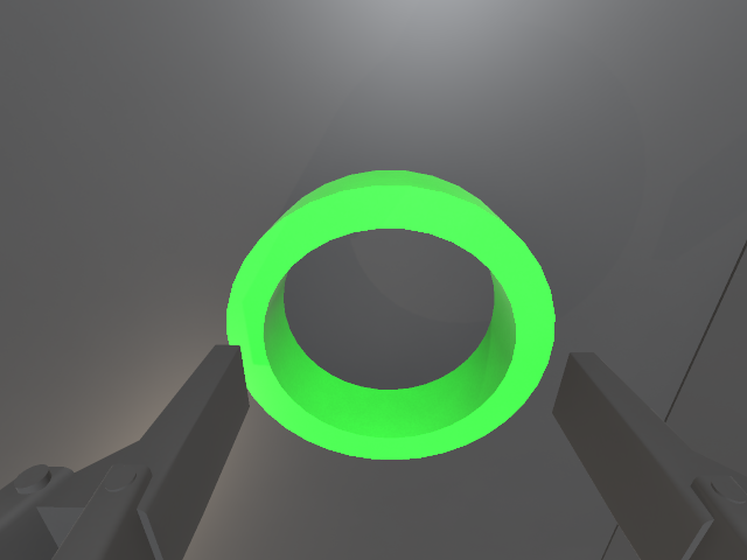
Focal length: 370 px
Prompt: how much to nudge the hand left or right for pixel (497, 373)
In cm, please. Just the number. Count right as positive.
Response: +3.2

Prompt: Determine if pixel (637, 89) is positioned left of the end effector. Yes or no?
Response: No

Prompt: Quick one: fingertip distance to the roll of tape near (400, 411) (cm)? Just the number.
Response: 3.5

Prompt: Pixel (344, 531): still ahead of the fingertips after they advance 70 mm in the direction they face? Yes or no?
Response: No

